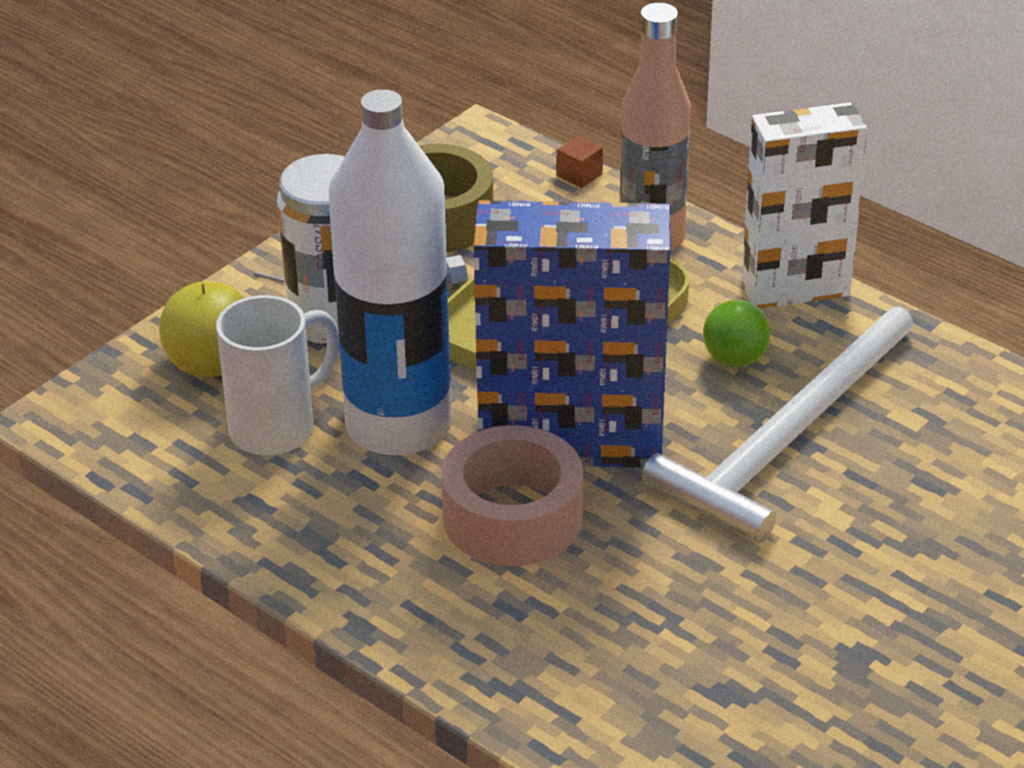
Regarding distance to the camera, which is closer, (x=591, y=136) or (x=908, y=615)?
(x=908, y=615)

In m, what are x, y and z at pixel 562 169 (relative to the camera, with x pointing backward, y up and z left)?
(-2.220, 0.199, -0.047)

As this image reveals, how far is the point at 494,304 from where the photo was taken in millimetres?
1817

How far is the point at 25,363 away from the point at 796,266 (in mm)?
1737

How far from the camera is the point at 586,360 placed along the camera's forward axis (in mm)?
1848

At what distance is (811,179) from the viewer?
1996 mm

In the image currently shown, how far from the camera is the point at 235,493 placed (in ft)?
6.229

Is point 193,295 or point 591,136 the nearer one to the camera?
point 193,295

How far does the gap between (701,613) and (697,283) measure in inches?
16.04

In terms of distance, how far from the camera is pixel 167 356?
1.995 metres

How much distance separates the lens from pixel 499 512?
180.8 centimetres

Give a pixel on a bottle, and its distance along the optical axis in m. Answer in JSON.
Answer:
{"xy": [657, 124], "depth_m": 2.049}

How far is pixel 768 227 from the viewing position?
2018mm

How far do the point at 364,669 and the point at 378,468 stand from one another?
0.221 m

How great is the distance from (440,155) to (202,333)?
0.336 metres

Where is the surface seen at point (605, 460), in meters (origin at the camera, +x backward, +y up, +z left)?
(-1.913, -0.061, -0.075)

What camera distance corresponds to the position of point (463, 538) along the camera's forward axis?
1.834 m

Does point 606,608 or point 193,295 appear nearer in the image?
point 606,608
